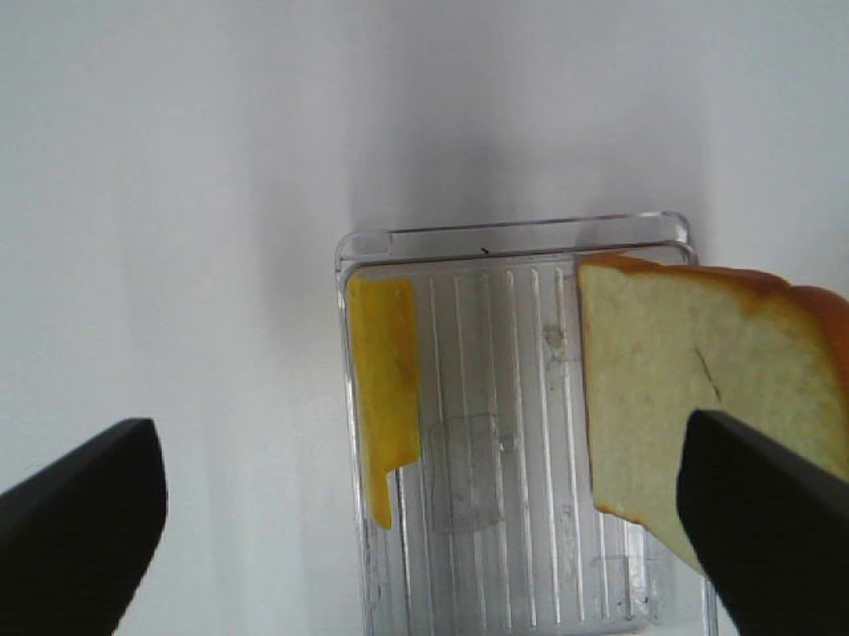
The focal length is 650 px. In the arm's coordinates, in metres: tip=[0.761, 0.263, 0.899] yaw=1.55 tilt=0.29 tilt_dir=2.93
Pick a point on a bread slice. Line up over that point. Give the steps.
Bread slice: at (682, 338)
Going straight down, the gripper lands at: (393, 337)
Offset right in the picture ≈ 0.094 m
Offset up in the picture ≈ 0.010 m
Picture right, in the arm's axes = (cos(yaw), sin(yaw)) = (cos(1.55), sin(1.55)) = (0.021, 1.000)
Picture up, in the arm's axes = (-sin(yaw), cos(yaw)) = (-1.000, 0.021)
Move = offset right * picture right + offset up * picture up = 0.094 * (0.021, 1.000) + 0.010 * (-1.000, 0.021) = (-0.008, 0.094) m
New position = tip + move = (0.761, 0.263) + (-0.008, 0.094) = (0.753, 0.357) m
Length of the move = sqrt((-0.008)^2 + 0.094^2) = 0.094 m
Lined up before moving (within 0.02 m)? 0.094 >= 0.02, so no
